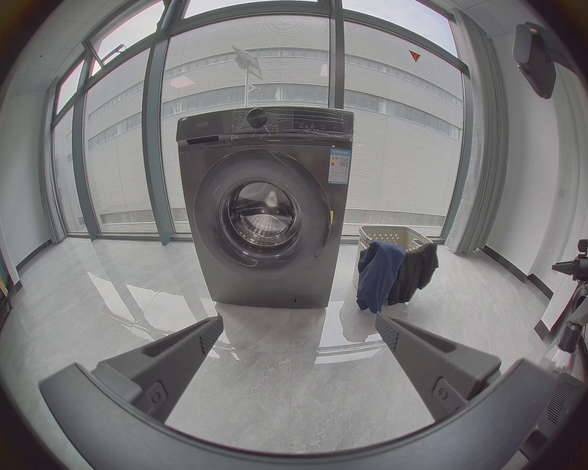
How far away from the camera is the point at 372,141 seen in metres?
1.120

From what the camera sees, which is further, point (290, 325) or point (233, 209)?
point (290, 325)

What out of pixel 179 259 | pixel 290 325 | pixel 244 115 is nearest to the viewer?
pixel 244 115

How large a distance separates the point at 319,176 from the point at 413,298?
89.2cm

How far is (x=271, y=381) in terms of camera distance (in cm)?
44.7

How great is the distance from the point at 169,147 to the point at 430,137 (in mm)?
2312

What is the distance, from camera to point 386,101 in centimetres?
96.3

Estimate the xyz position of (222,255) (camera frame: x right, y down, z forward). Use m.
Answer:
(-0.290, 0.083, 0.627)

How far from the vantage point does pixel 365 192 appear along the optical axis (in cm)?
130.2

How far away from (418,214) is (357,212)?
71.0cm

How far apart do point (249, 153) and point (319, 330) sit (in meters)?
0.747

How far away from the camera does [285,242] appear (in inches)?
23.84

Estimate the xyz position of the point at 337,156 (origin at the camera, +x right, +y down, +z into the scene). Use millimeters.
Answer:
(134, -245, 465)

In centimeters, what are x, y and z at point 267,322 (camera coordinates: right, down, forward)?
(-12.1, 40.1, 69.1)

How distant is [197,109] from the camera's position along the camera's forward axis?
0.962 meters

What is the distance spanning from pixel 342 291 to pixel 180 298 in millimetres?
912

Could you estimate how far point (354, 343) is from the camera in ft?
1.913

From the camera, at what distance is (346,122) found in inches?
16.52

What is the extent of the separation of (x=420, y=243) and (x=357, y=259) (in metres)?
0.405

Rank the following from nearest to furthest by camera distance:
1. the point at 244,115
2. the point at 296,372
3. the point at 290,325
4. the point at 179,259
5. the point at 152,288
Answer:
1. the point at 244,115
2. the point at 296,372
3. the point at 290,325
4. the point at 152,288
5. the point at 179,259

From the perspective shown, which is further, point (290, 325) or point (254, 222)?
point (290, 325)

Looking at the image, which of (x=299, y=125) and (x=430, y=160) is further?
(x=430, y=160)

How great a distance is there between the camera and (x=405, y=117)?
39.78 inches
